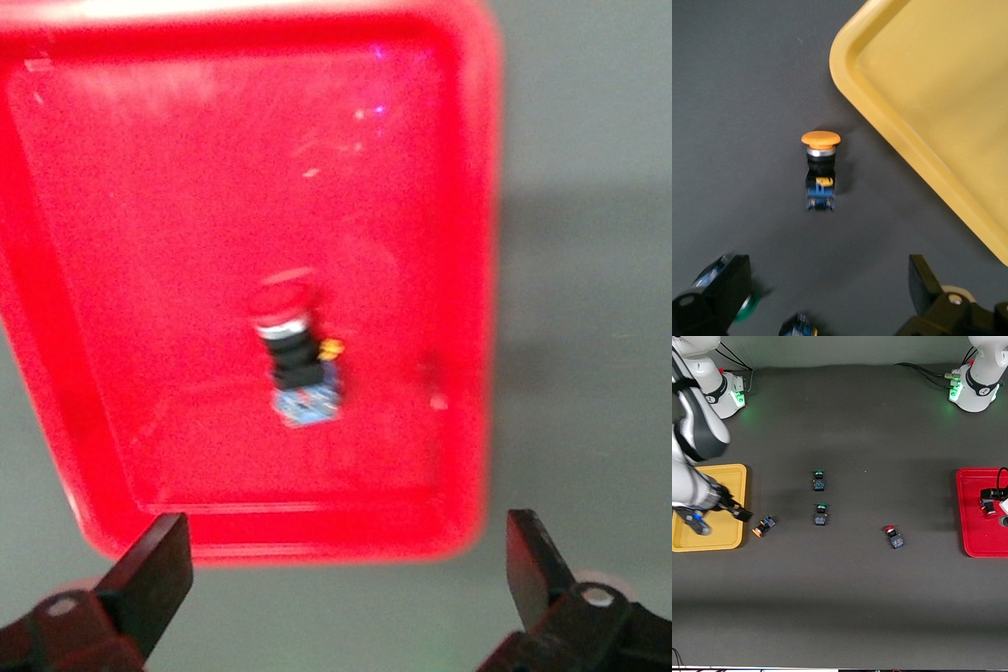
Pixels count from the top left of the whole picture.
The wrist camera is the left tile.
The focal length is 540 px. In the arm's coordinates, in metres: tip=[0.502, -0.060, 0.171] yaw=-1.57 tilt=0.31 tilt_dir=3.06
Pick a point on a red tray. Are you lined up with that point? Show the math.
Red tray: at (337, 553)
Where the gripper would land: (375, 327)
Error right in the image ≈ -0.029 m
Error up in the image ≈ -0.157 m
Image right, in the arm's axes = (cos(yaw), sin(yaw)) = (cos(-1.57), sin(-1.57)) = (0.001, -1.000)
Image up, in the arm's axes = (-sin(yaw), cos(yaw)) = (1.000, 0.001)
Move = error right × image right + error up × image up = -0.029 × (0.001, -1.000) + (-0.157) × (1.000, 0.001) = (-0.157, 0.029) m
New position = tip + move = (0.502, -0.060) + (-0.157, 0.029) = (0.345, -0.031) m
Length of the move = √((-0.157)² + 0.029²) = 0.160 m
Lined up (within 0.02 m)? 0.160 ≥ 0.02, so no
